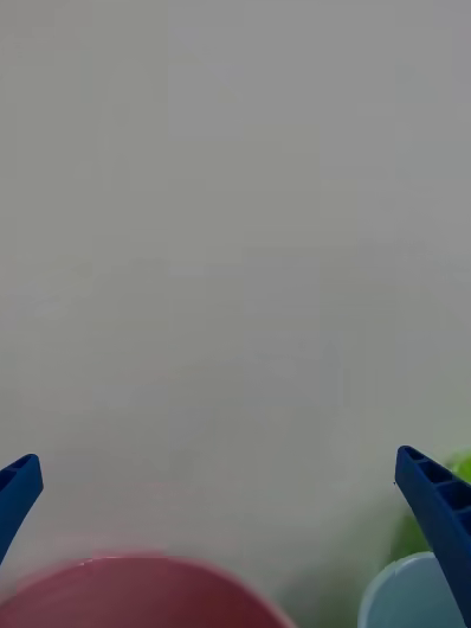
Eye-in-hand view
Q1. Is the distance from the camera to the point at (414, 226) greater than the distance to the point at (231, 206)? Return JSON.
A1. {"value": true}

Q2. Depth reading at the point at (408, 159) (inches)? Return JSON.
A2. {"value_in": 10.7}

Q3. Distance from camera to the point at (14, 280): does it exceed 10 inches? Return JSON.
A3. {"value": false}

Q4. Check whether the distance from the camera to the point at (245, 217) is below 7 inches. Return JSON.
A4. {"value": false}

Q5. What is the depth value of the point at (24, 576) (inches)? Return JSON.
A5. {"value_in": 8.8}

